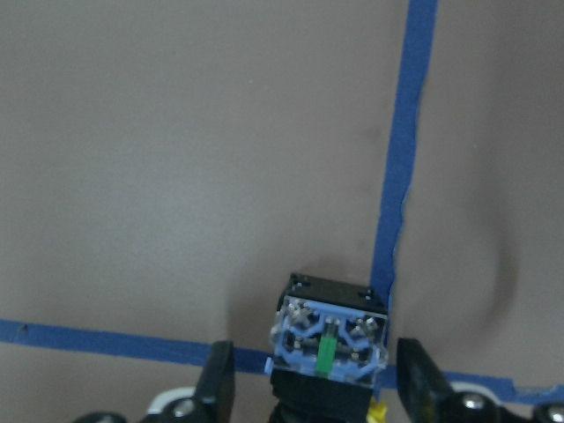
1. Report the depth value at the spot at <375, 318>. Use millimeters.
125 mm
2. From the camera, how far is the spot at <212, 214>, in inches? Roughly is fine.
6 in
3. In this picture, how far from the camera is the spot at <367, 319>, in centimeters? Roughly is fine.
12 cm
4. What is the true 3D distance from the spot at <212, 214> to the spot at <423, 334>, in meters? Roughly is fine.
0.09 m
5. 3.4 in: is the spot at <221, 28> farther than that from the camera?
yep
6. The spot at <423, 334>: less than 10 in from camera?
yep
